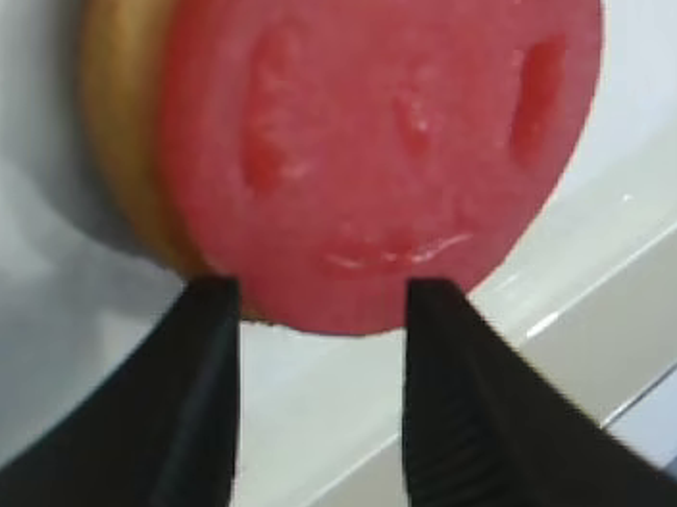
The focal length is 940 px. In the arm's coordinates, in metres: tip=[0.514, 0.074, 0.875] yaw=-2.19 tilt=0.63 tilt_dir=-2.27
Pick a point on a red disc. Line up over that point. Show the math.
Red disc: at (385, 47)
Where the gripper would land: (247, 279)
Error right in the image ≈ 0.025 m
Error up in the image ≈ 0.031 m
Image right, in the arm's axes = (cos(yaw), sin(yaw)) = (cos(-2.19), sin(-2.19)) = (-0.580, -0.814)
Image up, in the arm's axes = (-sin(yaw), cos(yaw)) = (0.814, -0.580)
Move = error right · image right + error up · image up = 0.025 · (-0.580, -0.814) + 0.031 · (0.814, -0.580) = (0.011, -0.038) m
Goal = tip + move = (0.514, 0.074) + (0.011, -0.038) = (0.525, 0.036) m
Distance to move = √(0.011² + (-0.038)²) = 0.040 m
Lined up before the move (within 0.02 m)? 0.040 ≥ 0.02, so no
